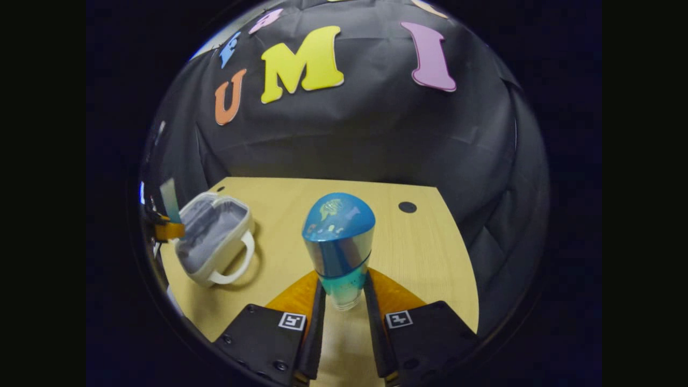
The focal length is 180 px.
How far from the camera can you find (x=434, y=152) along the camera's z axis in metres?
0.534

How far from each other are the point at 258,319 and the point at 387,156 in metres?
0.624

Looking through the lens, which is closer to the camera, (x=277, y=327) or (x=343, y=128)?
(x=277, y=327)

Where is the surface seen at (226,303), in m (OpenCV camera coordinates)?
(-0.230, 0.210, 0.239)

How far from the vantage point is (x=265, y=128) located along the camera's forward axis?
59.8cm

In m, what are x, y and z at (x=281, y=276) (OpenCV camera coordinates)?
(-0.118, 0.147, 0.306)

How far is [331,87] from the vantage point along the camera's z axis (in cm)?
45.0

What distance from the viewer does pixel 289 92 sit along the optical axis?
0.488 metres

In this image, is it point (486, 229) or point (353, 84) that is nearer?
point (353, 84)

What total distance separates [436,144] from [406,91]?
0.234m

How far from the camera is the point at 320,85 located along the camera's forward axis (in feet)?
1.473

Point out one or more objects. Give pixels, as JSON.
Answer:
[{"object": "blue-capped bottle", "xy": [338, 242]}]

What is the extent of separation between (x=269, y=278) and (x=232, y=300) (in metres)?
0.100

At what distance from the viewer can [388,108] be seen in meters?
0.474

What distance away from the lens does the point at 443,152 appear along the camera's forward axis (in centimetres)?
52.5

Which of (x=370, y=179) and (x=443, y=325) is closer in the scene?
(x=443, y=325)

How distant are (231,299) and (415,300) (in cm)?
33.9

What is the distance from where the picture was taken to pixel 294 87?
1.547 feet
